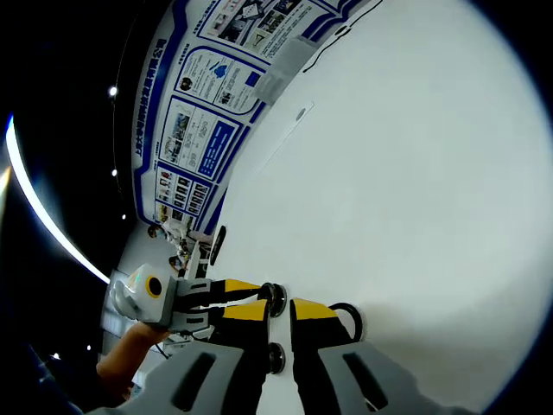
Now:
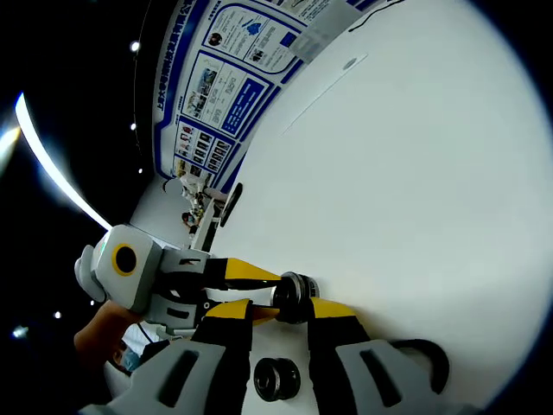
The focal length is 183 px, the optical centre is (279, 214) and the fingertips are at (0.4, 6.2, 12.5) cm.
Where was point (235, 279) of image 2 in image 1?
[233, 291]
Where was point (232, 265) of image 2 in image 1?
[229, 284]
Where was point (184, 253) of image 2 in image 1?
[193, 281]
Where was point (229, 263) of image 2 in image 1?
[226, 283]
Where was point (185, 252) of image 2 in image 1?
[193, 280]
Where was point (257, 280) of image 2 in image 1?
[247, 290]
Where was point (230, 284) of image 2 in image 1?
[228, 298]
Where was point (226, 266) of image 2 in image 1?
[225, 285]
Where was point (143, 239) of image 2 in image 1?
[164, 274]
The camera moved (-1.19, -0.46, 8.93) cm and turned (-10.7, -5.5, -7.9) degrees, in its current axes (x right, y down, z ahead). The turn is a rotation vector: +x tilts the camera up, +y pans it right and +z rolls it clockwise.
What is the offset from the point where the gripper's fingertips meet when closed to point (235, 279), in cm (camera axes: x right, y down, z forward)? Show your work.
Match in image 1: (233, 291)
Lens distortion: too large to triangulate
Depth ≈ 13.6 cm
Right of the camera ≈ -3.5 cm
Down from the camera ≈ 5.2 cm
From the fingertips = (right, down, depth) - fingertips = (-3.5, 5.2, 13.6) - (0.4, 6.2, 12.5) = (-3.9, -1.0, 1.1) cm
Between the fingers? maybe
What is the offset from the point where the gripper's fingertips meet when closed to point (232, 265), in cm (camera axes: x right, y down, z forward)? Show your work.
Match in image 1: (229, 284)
Lens distortion: too large to triangulate
Depth ≈ 14.6 cm
Right of the camera ≈ -3.9 cm
Down from the camera ≈ 4.3 cm
From the fingertips = (right, down, depth) - fingertips = (-3.9, 4.3, 14.6) - (0.4, 6.2, 12.5) = (-4.3, -1.9, 2.1) cm
Between the fingers? no
